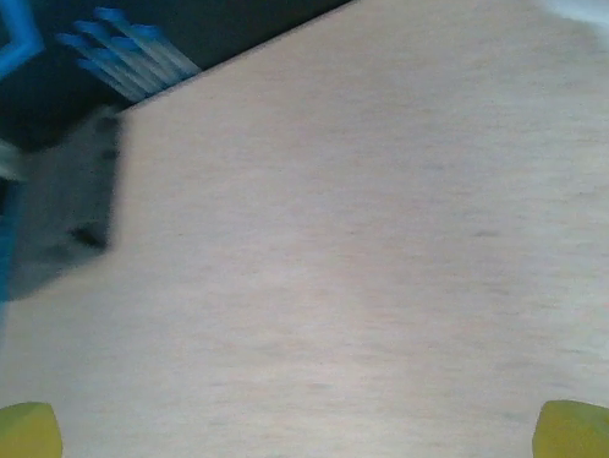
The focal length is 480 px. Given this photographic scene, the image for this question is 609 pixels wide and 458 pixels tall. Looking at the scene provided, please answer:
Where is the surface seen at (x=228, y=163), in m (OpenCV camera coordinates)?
(-0.086, -0.073, 0.537)

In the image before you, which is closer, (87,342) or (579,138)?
(579,138)

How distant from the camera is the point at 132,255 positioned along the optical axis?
57.5 centimetres

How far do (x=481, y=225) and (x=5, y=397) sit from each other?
643mm

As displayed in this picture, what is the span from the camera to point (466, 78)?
412 millimetres

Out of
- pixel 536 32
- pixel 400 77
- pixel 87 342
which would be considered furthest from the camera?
pixel 87 342

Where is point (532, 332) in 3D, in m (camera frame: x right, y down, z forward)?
(0.152, 0.069, 0.319)

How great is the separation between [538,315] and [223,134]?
38.3 centimetres

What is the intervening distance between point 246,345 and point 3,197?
24.68 inches

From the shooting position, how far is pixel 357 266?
0.41 meters

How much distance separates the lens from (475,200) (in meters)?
0.37

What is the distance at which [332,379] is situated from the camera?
38.3 centimetres

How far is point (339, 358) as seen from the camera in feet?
1.27

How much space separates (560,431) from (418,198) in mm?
321

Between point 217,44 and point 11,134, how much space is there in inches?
16.97

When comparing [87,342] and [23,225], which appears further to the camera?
[23,225]

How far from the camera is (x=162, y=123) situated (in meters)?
0.63

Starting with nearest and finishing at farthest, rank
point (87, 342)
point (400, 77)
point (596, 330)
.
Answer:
point (596, 330)
point (400, 77)
point (87, 342)

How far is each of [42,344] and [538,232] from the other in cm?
60.3

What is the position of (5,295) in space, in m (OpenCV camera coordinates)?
(-0.459, 0.102, 0.710)

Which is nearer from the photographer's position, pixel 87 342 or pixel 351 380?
pixel 351 380

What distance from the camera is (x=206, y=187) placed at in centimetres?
54.3

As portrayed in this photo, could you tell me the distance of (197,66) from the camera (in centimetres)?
61.3
